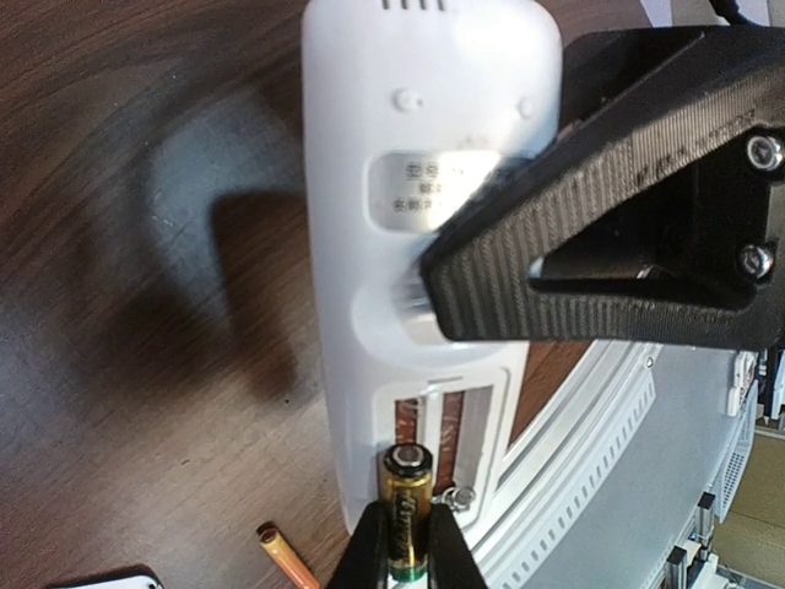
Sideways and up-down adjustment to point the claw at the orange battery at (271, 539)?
6.1 centimetres to the left, 7.6 centimetres down
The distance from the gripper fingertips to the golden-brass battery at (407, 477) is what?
Approximately 2.0 centimetres
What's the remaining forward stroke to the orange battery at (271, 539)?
Approximately 4.0 centimetres
